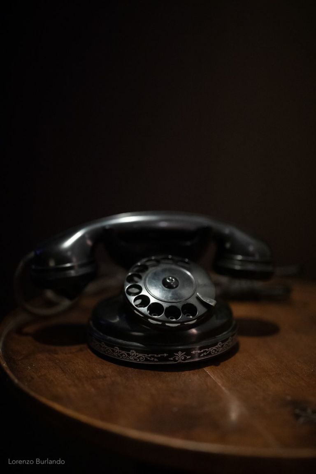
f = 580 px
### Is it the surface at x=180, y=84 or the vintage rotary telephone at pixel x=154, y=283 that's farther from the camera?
the surface at x=180, y=84

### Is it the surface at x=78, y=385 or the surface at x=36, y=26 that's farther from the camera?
the surface at x=36, y=26

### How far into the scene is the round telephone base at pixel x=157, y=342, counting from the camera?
52.0 centimeters

